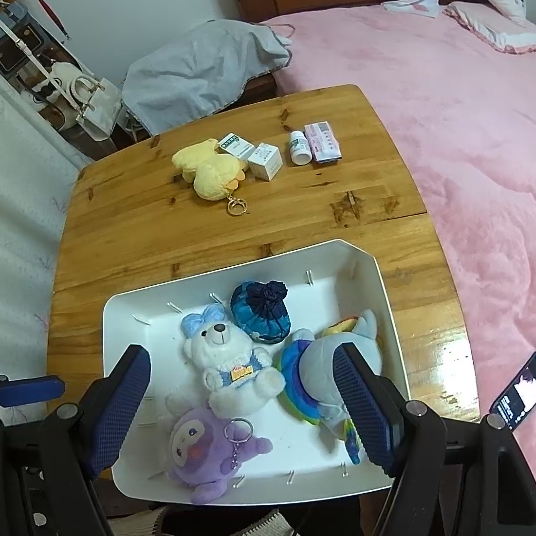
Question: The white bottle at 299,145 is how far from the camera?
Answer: roughly 420 millimetres

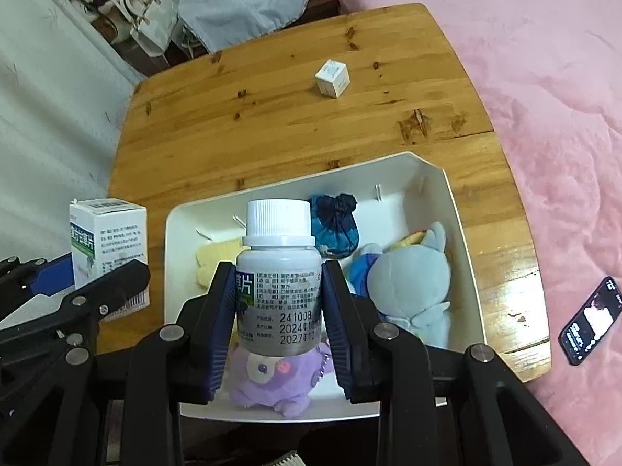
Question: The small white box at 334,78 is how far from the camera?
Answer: roughly 441 millimetres

